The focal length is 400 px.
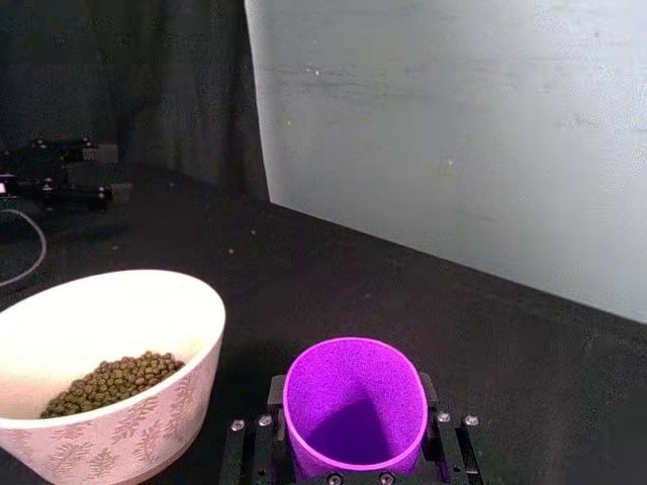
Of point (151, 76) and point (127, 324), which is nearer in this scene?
point (127, 324)

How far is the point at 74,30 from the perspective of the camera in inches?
28.91

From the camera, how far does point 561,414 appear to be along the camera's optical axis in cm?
27.0

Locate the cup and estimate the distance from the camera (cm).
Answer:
[354, 404], 16.5 cm

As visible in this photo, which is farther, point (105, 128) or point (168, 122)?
point (168, 122)

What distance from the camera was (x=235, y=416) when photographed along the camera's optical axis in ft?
0.888

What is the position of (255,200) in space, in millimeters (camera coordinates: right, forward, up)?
(-107, 631, 67)

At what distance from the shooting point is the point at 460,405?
277mm

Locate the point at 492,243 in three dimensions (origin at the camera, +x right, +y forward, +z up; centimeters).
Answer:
(30.8, 72.0, 0.0)

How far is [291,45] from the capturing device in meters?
0.861

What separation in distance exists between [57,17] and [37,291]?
1.892 ft

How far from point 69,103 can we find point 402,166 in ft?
2.170

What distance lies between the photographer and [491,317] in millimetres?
365

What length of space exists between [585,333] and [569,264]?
35.6 centimetres

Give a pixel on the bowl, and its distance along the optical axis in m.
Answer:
(126, 437), 0.183 m

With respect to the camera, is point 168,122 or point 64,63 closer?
point 64,63

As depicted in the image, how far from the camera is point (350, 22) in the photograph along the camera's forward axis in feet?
2.484

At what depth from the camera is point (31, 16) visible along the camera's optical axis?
0.691 meters

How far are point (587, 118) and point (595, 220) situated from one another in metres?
0.154

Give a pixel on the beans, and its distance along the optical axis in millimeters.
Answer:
(118, 378), 260 millimeters
